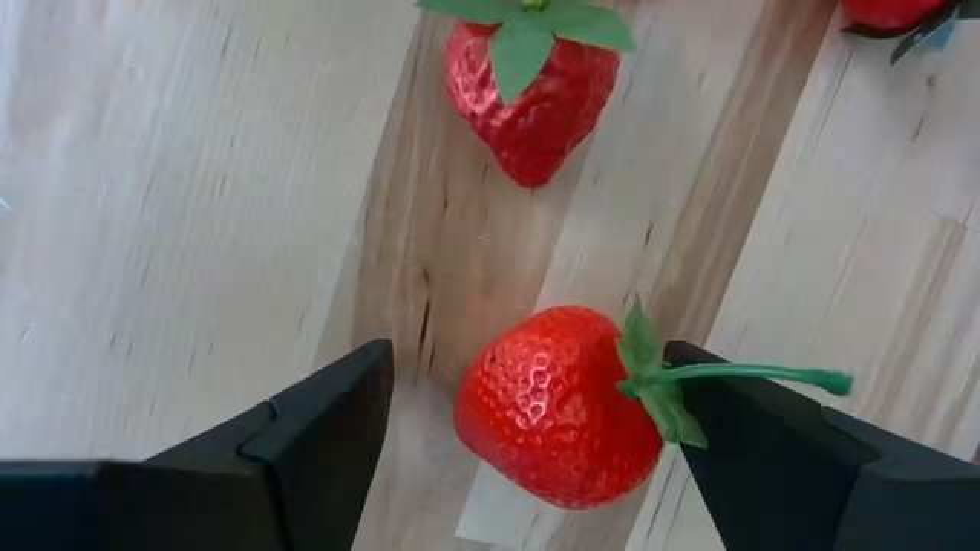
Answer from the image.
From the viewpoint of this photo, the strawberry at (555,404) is 8.6 cm away.
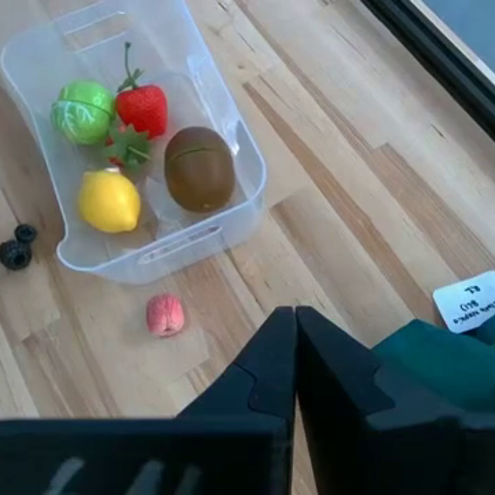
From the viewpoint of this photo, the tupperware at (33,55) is 40.1 cm away.
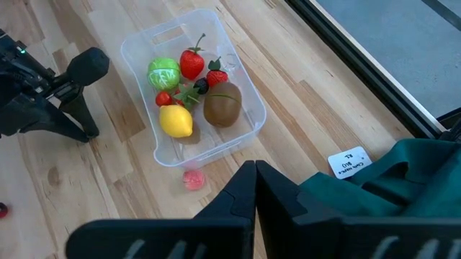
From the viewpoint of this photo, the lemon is 32.3 cm away.
